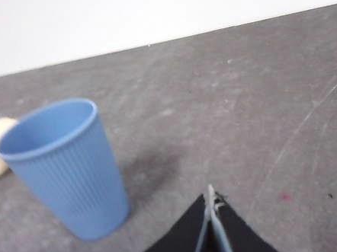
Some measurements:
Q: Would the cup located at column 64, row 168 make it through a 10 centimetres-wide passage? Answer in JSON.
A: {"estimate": true}
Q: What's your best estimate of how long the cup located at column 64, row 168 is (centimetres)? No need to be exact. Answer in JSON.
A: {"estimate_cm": 13}
